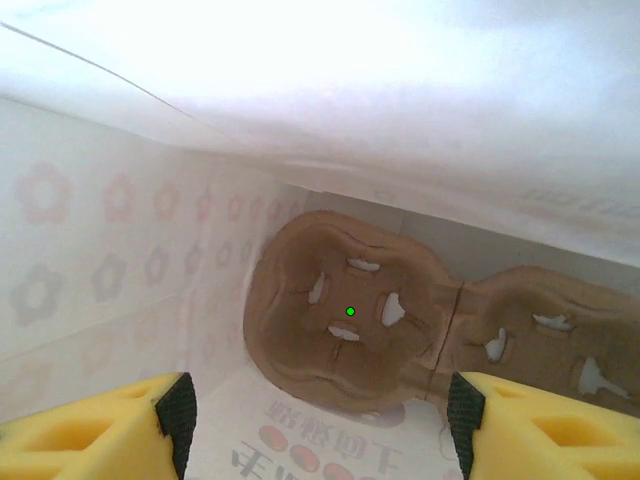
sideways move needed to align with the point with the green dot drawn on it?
right: 2.0 centimeters
